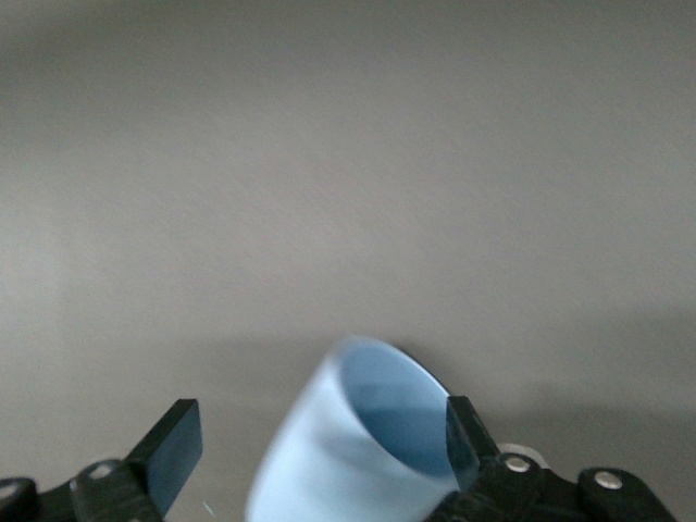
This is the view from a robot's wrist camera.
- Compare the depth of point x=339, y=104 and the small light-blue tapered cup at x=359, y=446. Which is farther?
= point x=339, y=104
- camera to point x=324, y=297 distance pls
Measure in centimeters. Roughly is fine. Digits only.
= 25
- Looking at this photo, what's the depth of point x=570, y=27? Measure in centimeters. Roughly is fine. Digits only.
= 20
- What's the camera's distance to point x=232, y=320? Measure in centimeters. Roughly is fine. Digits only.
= 28
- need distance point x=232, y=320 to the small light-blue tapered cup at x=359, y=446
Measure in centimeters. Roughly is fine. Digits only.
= 14
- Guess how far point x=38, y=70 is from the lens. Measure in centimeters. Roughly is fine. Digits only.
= 35
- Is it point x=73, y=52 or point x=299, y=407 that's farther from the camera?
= point x=73, y=52
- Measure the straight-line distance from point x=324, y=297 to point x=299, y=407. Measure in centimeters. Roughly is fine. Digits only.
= 7
